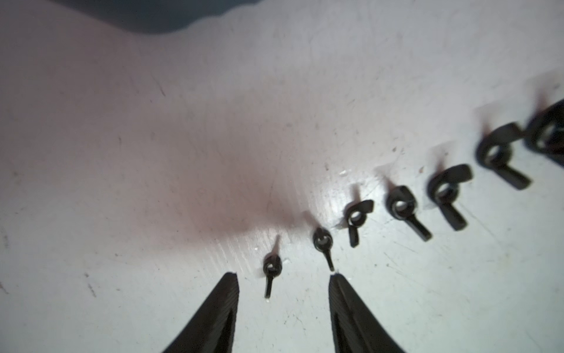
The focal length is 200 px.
Pixel <350, 127> to pixel <506, 118>, how far, in centimetres? Digits only.
=> 8.2
How far off is pixel <149, 17> from whoever took this picture, in centimetres? Digits only.
=> 8.9
Pixel <350, 127> closer than 16 cm to the lens? Reply YES or NO.
=> YES.
Could you estimate how far pixel <506, 118> is from the camera, in centimetres? Digits only.
=> 10.2
how far away is pixel <144, 171> from the camera in this shot
Answer in centimetres. Digits only.
=> 10.7
how much further is pixel <278, 247> than pixel <417, 53> from the cam
Answer in centimetres. Digits only.
=> 2.8
